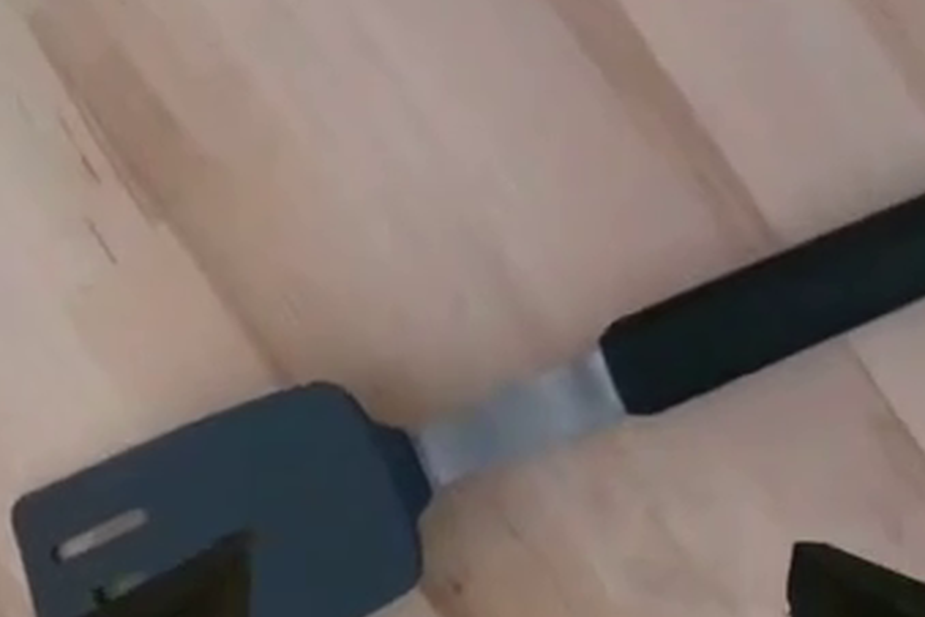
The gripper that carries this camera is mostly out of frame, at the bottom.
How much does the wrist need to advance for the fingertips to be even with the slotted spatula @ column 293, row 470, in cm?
12.5 cm
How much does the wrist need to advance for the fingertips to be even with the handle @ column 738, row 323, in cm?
12.4 cm
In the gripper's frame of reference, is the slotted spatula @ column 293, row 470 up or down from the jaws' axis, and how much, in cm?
down by 3.5 cm
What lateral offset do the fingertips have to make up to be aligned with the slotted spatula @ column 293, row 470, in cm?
left by 5.1 cm
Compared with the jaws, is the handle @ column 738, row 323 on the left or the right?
right
